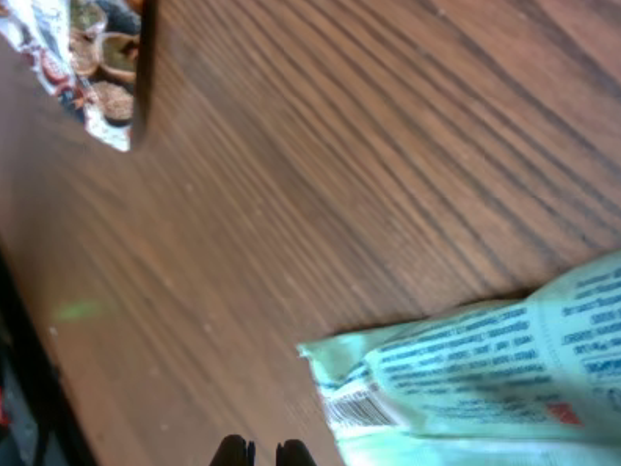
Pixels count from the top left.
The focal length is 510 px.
Prompt: Give the lateral move that would center the gripper on the teal packet at (595, 388).
Options: right: 6 centimeters | left: 6 centimeters
Response: right: 6 centimeters

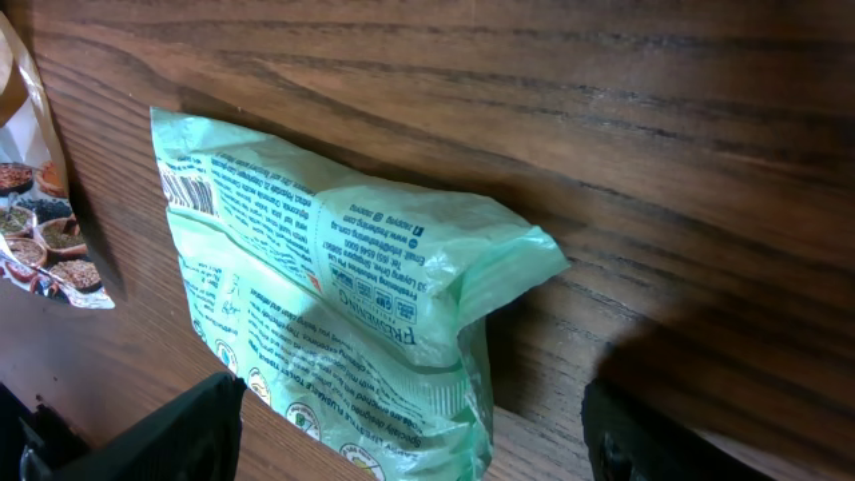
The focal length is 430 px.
Prompt: Give the lateral move that would center the gripper on the barcode at (189, 193).
Options: right: 6 centimeters | left: 6 centimeters
Response: left: 6 centimeters

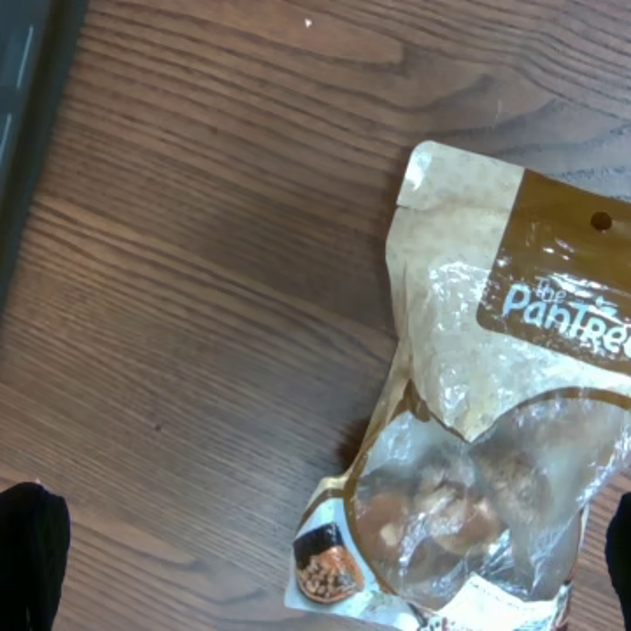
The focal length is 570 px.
Prompt: Give the lateral move that would center the gripper on the packet at (584, 307).
Options: right: 9 centimeters | left: 9 centimeters
Response: right: 9 centimeters

